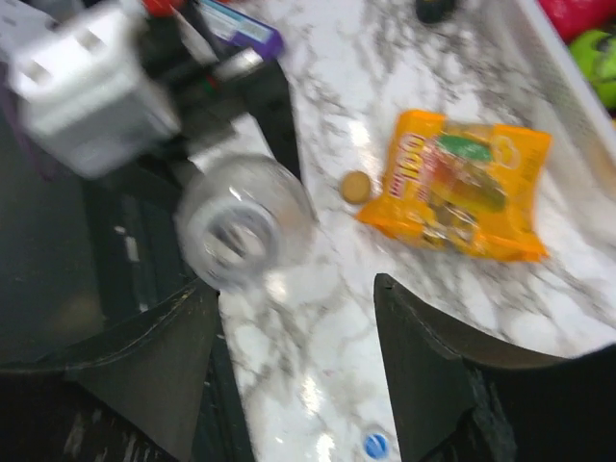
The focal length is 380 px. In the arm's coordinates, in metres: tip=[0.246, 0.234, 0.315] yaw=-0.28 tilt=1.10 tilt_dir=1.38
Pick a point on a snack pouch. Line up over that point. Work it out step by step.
Snack pouch: pixel (460, 180)
Going straight down, the gripper lands at: (352, 304)
Error right in the image ≈ 0.116 m
Error up in the image ≈ 0.115 m
Image right, in the arm's axes = (cos(yaw), sin(yaw)) = (cos(-0.28), sin(-0.28)) = (0.961, -0.276)
Image up, in the arm's axes = (-sin(yaw), cos(yaw)) = (0.276, 0.961)
Move = error right × image right + error up × image up = 0.116 × (0.961, -0.276) + 0.115 × (0.276, 0.961) = (0.143, 0.078) m
Target = tip + move = (0.246, 0.234) + (0.143, 0.078) = (0.389, 0.312) m
Length of the move = √(0.143² + 0.078²) = 0.163 m
Lined up before the move (within 0.02 m)? 0.163 ≥ 0.02, so no
